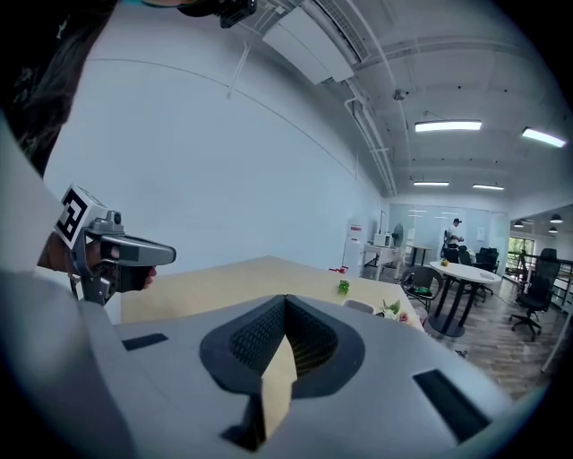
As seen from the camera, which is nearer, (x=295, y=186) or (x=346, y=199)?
(x=295, y=186)

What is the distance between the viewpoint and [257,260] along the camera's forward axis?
1007 mm

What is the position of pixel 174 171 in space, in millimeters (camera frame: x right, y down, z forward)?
(-699, -364, 672)

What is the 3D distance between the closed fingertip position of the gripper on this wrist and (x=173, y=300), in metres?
0.496

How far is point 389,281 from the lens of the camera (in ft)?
8.845

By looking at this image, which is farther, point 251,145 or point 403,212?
point 403,212

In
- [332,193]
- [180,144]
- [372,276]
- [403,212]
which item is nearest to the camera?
[180,144]

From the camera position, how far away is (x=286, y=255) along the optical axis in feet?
4.571

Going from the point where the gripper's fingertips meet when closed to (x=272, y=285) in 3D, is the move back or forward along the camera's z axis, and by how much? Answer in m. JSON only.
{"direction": "forward", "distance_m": 0.510}

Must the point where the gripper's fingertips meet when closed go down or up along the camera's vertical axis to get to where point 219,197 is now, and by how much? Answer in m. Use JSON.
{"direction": "up", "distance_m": 0.280}

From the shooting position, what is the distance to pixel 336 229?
2131 mm

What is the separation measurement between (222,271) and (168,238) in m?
0.415

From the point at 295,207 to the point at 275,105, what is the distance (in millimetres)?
1129

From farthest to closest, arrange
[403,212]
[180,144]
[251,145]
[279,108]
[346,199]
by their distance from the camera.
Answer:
[403,212], [346,199], [279,108], [251,145], [180,144]

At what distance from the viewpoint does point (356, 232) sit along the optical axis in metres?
2.357

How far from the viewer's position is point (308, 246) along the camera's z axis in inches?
64.91

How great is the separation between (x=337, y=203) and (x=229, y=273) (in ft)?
6.296

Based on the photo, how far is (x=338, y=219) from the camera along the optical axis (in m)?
2.168

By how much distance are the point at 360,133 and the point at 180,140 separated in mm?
4012

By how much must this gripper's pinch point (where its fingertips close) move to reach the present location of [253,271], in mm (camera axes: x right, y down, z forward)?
(-180, 196, 670)

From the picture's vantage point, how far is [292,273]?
2.617ft

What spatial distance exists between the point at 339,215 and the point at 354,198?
2.551 ft

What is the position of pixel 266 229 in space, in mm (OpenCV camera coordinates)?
(-169, 5, 1201)

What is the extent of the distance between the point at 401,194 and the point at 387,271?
2.970 metres

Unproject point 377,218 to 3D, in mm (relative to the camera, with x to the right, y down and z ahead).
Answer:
(3480, -420, 4512)

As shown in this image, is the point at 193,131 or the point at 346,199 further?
the point at 346,199

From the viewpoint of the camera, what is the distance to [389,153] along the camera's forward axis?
3.357 meters
